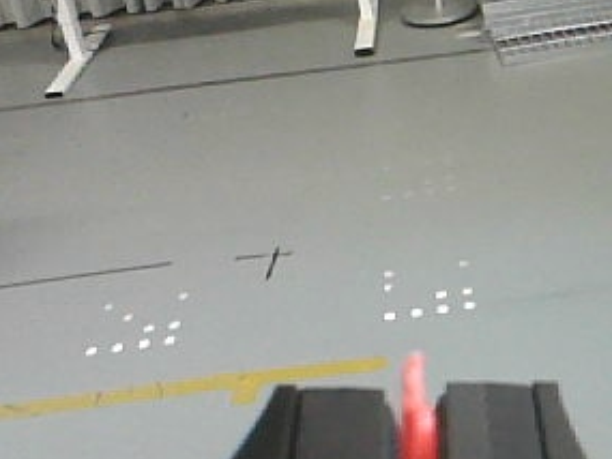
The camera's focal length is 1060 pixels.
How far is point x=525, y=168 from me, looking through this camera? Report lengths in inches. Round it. ~95 inches
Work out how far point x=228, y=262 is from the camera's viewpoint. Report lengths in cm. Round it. ~231 centimeters
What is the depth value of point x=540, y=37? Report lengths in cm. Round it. ~309 centimeters
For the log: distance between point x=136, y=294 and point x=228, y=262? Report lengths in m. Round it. ~0.20 meters
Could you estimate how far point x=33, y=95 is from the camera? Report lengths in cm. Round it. ~349 centimeters
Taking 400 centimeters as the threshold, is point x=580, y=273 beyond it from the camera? nope
